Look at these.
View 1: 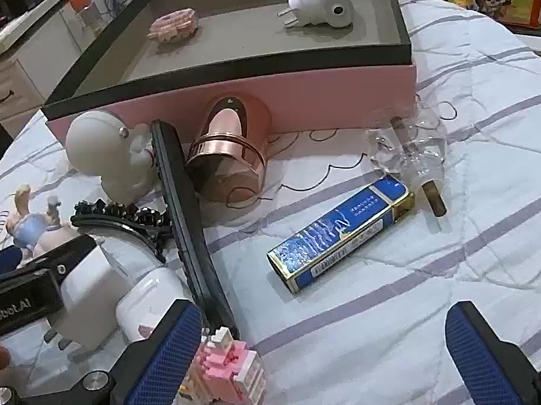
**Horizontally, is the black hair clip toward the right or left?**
left

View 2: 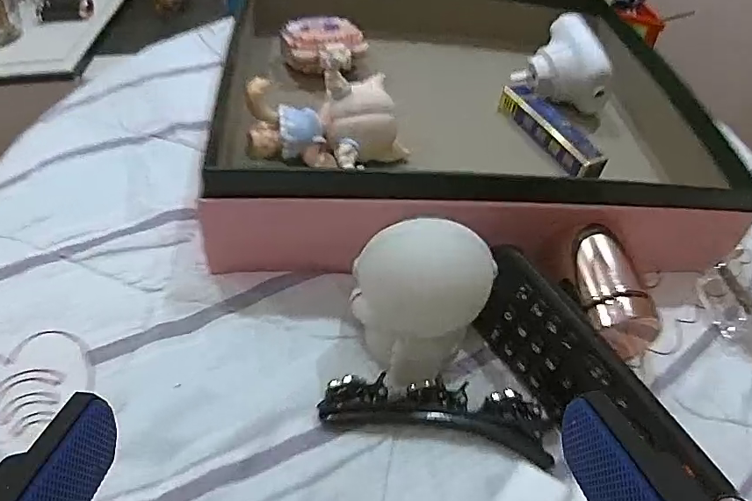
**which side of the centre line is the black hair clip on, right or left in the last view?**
right

